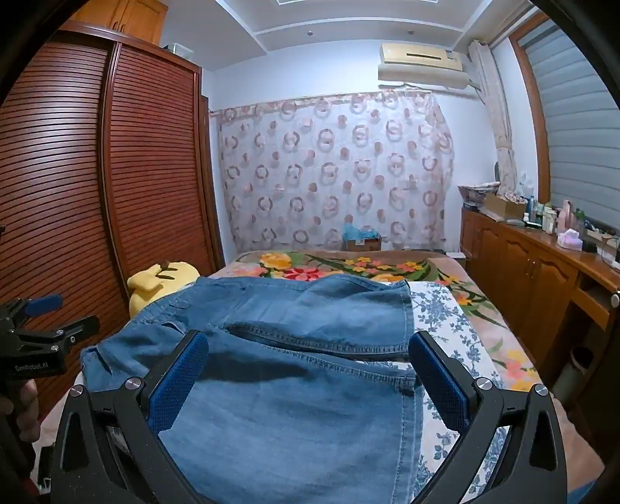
The distance between the lens and the point at x=168, y=347 is 0.9 feet.
The actual distance between the point at x=244, y=172 and the point at x=462, y=235 is close to 7.1 feet.
The range from the camera to the point at x=179, y=242 is 3.8 feet.
